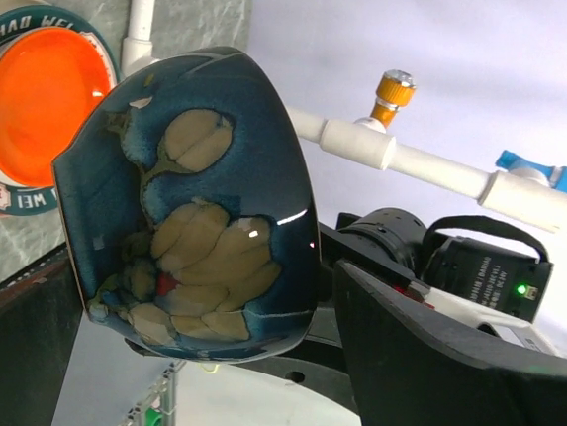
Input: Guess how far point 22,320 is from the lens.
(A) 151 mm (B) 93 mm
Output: B
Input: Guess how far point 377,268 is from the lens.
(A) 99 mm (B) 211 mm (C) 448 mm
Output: B
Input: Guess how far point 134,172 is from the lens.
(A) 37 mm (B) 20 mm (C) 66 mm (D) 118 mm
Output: D
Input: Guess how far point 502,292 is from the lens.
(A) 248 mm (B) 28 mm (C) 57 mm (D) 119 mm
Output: A
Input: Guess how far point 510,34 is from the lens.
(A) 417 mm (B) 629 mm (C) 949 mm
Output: B
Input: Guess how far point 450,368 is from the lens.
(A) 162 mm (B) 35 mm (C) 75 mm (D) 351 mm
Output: C
